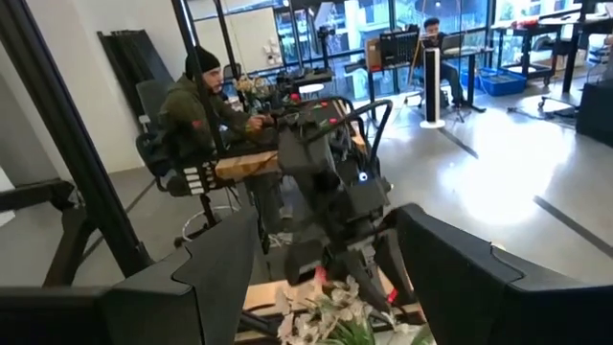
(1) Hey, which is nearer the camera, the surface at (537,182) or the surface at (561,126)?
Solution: the surface at (537,182)
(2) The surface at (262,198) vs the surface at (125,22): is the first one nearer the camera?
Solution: yes
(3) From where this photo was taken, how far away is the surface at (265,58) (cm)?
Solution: ~480 cm
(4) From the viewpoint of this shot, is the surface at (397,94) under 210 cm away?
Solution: no
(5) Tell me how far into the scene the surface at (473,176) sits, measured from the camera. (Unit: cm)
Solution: ~277 cm
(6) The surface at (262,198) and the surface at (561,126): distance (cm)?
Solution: ~343 cm
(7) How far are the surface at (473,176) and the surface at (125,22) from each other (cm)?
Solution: ~461 cm
